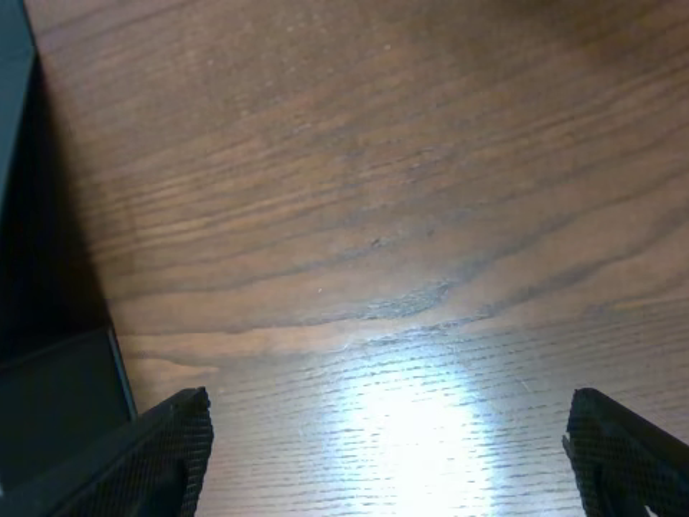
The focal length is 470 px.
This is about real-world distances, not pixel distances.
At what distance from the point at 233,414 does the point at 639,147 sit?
25.6 centimetres

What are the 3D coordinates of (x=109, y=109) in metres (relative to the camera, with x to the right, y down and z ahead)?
(-0.131, -0.084, 0.273)

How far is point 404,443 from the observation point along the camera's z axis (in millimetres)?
251

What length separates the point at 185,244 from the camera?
0.272 meters

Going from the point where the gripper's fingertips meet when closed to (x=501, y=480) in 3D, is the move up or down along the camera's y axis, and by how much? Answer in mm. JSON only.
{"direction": "down", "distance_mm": 82}

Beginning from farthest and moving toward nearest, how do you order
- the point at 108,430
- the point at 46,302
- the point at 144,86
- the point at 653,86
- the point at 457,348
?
the point at 46,302, the point at 108,430, the point at 144,86, the point at 457,348, the point at 653,86

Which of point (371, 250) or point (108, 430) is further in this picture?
point (108, 430)

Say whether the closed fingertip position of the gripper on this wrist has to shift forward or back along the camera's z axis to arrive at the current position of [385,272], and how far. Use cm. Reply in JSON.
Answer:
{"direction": "forward", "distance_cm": 14.3}

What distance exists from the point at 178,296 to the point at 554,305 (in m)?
0.207

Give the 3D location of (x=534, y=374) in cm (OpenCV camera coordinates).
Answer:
(9.4, 5.7, 22.1)

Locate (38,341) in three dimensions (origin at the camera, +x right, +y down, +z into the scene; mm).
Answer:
(-164, 44, 264)

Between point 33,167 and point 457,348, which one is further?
point 33,167

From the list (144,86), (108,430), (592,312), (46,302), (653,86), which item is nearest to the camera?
(653,86)

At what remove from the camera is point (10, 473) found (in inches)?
9.22

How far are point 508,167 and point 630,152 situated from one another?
52 millimetres

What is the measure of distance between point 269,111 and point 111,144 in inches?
3.97

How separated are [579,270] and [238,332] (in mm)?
184

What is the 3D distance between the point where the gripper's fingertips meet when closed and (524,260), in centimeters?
14.6

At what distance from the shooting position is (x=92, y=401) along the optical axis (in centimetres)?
28.1

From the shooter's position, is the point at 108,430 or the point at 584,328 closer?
the point at 584,328

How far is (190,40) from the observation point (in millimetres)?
249

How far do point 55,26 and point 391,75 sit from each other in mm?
197

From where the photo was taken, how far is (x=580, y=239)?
0.204 m

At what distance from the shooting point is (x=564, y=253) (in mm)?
207

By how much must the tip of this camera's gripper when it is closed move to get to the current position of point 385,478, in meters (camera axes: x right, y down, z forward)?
(0.015, 0.088, 0.164)

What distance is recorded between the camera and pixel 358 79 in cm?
22.4

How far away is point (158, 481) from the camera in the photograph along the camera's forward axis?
0.282 feet
